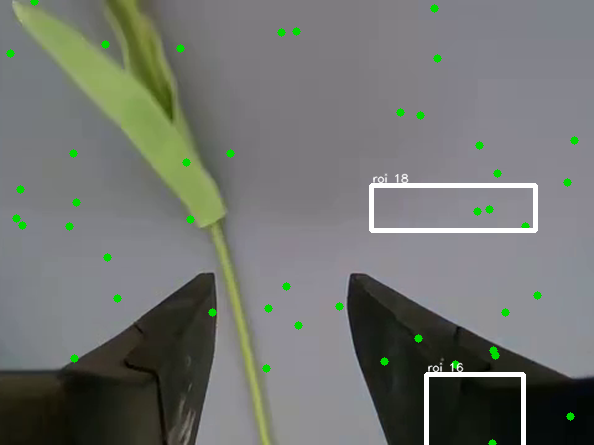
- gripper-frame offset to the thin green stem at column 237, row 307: 1.5 centimeters to the left, 4.7 centimeters down, 6.6 centimeters forward
